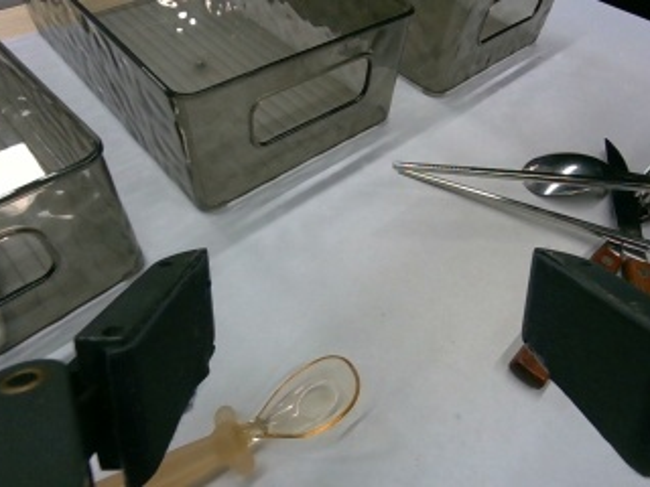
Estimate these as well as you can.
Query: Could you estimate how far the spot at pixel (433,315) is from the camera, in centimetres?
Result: 22 cm
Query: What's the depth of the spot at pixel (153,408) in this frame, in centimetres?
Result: 7 cm
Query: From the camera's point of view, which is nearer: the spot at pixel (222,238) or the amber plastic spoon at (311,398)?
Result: the amber plastic spoon at (311,398)
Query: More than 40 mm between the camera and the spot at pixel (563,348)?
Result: yes
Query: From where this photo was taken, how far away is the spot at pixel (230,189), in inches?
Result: 10 in
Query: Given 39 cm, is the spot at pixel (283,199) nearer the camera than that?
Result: yes
